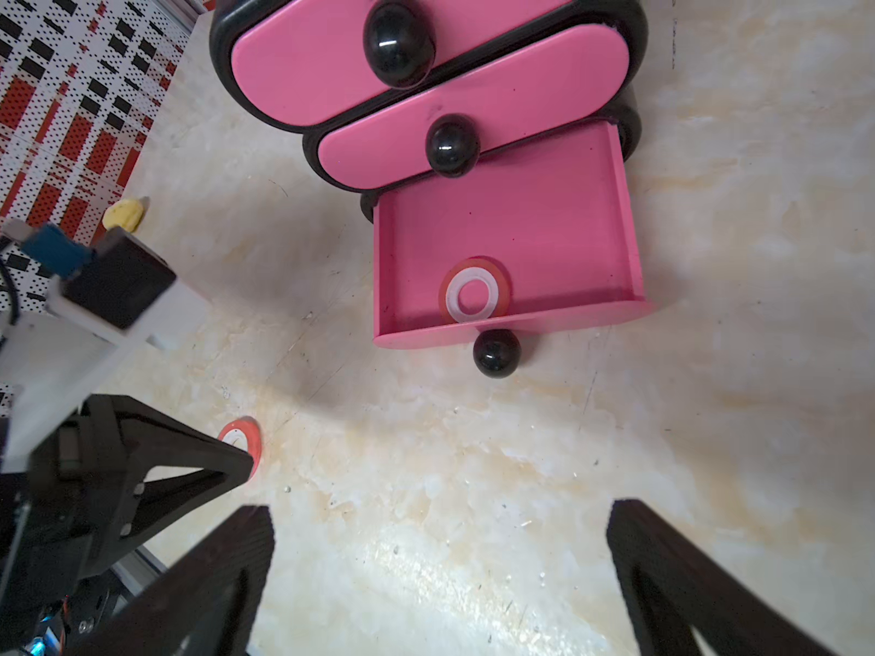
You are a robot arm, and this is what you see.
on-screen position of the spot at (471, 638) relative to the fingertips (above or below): below
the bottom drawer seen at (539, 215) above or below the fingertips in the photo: above
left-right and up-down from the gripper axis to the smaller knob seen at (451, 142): 0.008 m right / 0.081 m up
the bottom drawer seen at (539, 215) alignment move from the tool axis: 0.075 m right / 0.033 m up
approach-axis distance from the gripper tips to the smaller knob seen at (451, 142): 0.156 m
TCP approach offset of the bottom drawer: 0.213 m
